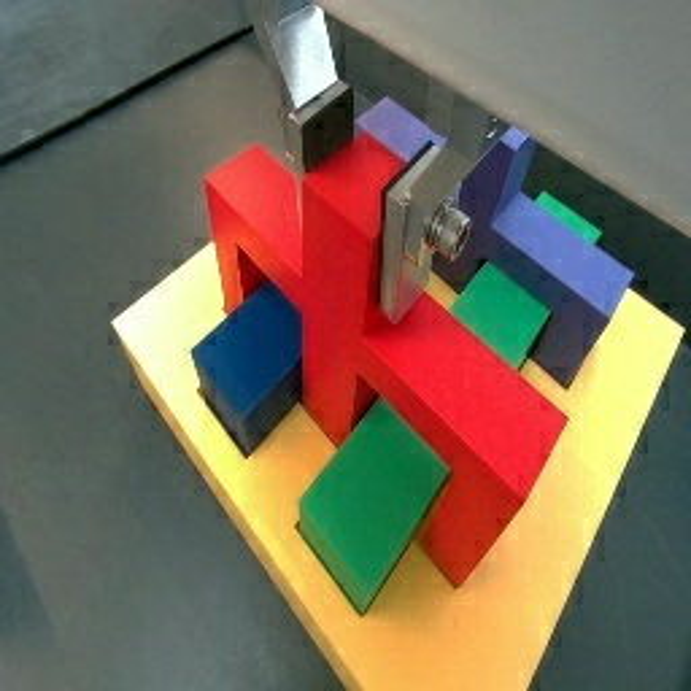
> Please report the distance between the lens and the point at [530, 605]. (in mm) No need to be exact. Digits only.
173
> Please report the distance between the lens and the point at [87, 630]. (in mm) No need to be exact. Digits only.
210
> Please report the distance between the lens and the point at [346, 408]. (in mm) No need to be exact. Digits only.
174
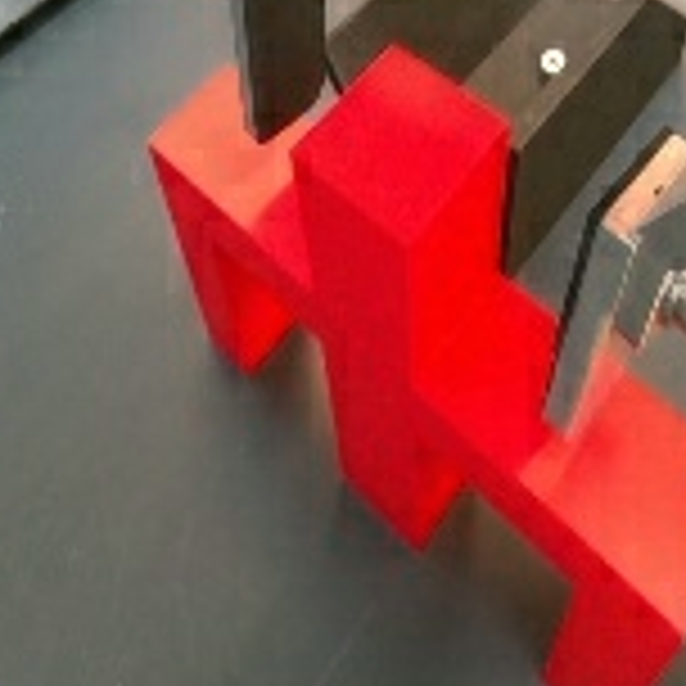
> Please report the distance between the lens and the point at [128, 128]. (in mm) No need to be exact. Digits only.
297
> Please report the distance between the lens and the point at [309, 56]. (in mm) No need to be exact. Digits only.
166
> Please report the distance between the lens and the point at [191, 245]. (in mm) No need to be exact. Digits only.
209
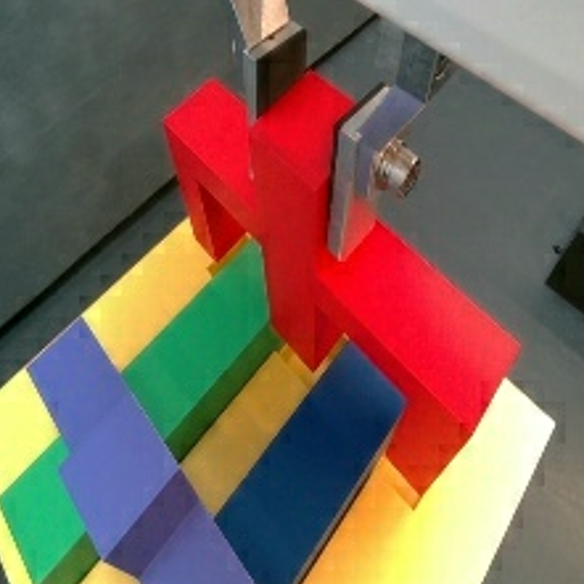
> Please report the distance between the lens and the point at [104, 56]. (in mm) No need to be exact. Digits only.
326
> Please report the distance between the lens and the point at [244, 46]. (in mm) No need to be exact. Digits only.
127
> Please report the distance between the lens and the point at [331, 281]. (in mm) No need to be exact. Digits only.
151
